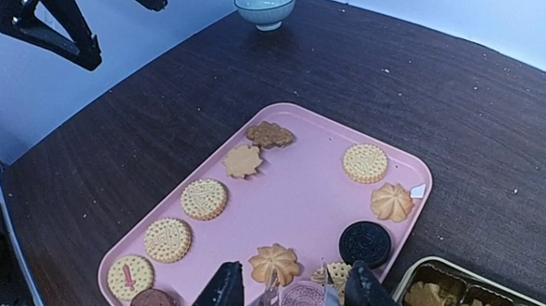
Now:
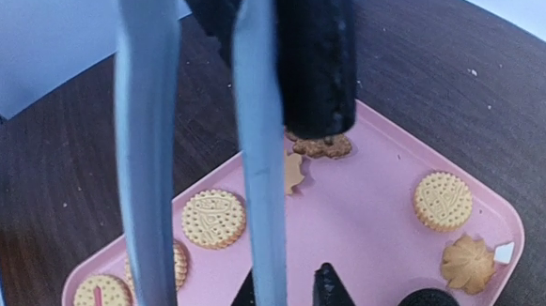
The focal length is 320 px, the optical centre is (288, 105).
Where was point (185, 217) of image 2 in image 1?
[183, 201]
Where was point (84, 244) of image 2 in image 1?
[107, 240]
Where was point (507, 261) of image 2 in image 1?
[421, 196]
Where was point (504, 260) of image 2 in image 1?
[418, 196]
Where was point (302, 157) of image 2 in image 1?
[259, 148]
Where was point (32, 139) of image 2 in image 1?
[42, 173]
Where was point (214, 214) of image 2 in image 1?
[204, 195]
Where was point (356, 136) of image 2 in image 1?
[296, 129]
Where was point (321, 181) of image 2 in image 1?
[276, 163]
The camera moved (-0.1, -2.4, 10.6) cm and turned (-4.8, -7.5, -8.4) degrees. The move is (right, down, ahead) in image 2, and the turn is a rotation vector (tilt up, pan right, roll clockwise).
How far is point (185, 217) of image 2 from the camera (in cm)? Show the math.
Same point in image 1: (183, 201)
Lens distortion: too large to triangulate
Depth ≈ 21.8 cm
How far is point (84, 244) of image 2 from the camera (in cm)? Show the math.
Same point in image 1: (107, 240)
Lens distortion: too large to triangulate
Depth ≈ 21.1 cm
